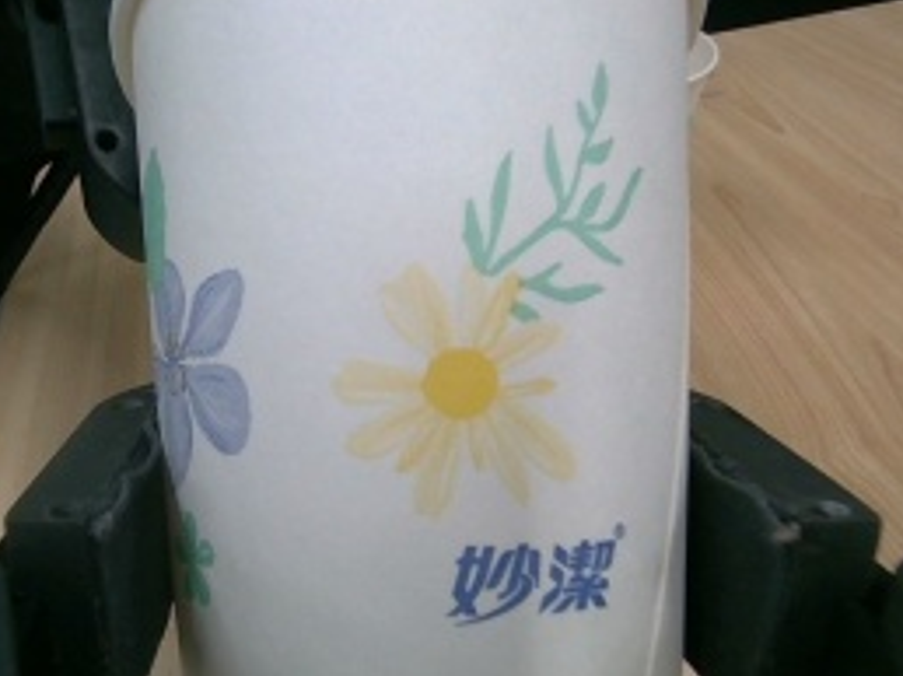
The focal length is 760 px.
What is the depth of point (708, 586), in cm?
7.8
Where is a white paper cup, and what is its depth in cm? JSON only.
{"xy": [411, 131], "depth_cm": 6.3}
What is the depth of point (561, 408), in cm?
6.7
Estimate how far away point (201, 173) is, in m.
0.069
